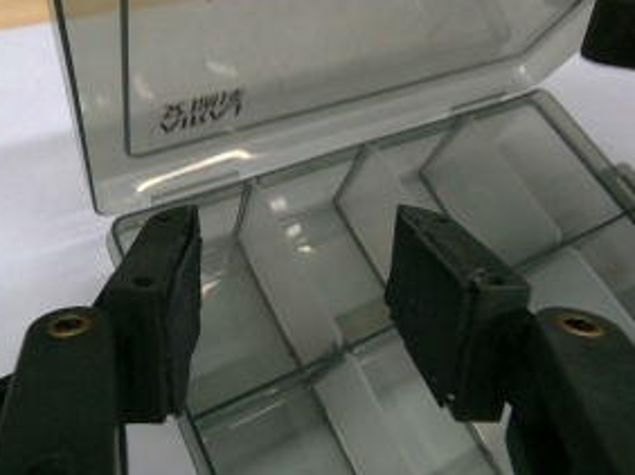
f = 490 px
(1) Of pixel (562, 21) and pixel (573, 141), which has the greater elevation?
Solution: Pixel (562, 21)
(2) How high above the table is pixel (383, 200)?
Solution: About 1.3 inches
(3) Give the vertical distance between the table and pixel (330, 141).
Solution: About 1.6 inches
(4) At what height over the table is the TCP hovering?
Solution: About 3.0 inches
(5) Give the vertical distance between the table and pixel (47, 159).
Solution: About 0.0 inches
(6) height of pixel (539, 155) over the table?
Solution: About 1.2 inches
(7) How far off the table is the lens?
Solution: About 6.9 inches
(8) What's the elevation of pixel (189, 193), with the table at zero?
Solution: About 1.6 inches
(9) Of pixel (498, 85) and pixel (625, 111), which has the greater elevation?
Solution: Pixel (498, 85)
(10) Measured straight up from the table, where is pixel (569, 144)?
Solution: About 1.4 inches
